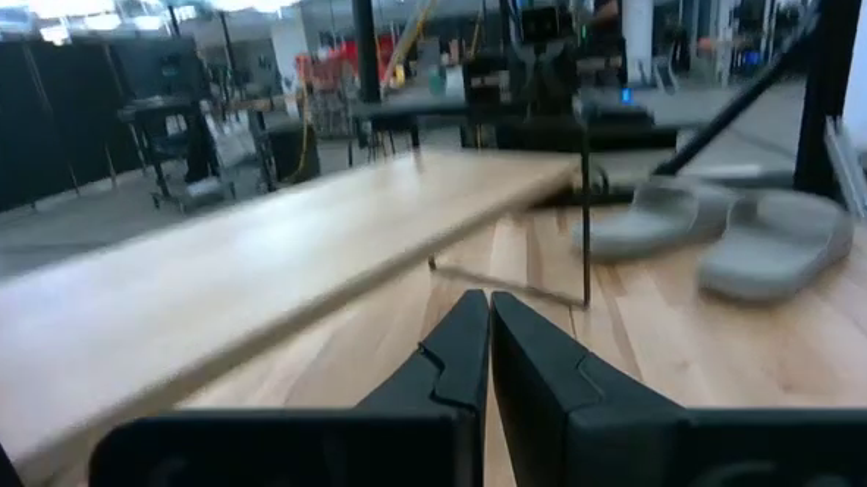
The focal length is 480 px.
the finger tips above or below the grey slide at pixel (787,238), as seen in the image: below
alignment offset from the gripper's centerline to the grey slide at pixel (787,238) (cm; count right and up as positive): +30.3, -10.1
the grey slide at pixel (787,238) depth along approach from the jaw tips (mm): 307
